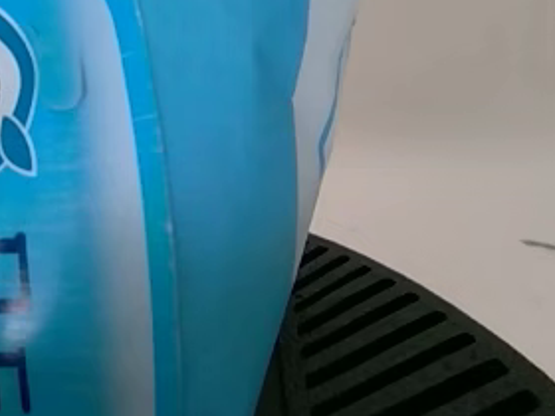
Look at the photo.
real distance the point at 80,159 to the wet wipes pack at pixel 34,163: 0.5 centimetres
camera-to-wet wipes pack at pixel 34,163 distance: 7.8 centimetres
distance between the point at 355,171 and the point at 437,187: 3.1 centimetres
the point at 437,187 distance from lens: 30.1 centimetres
the point at 90,58 vs the point at 355,171 closest: The point at 90,58
lens-to-point at 80,159 distance: 7.8 centimetres
farther one between the point at 191,66 and the point at 443,199: The point at 443,199
estimated depth of the point at 405,238: 29.8 centimetres
